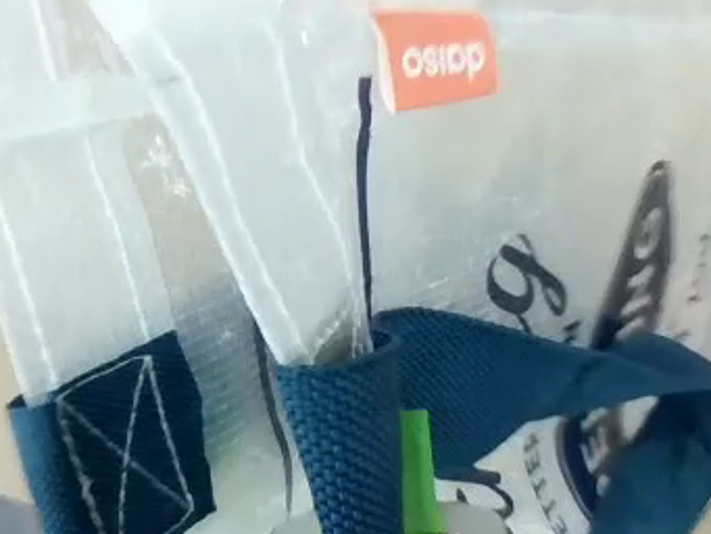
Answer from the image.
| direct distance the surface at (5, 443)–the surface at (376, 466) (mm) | 625 |
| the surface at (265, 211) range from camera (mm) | 96 |
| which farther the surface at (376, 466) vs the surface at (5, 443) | surface at (5, 443) |
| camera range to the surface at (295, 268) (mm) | 99 |
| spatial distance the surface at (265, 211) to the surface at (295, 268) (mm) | 8 |
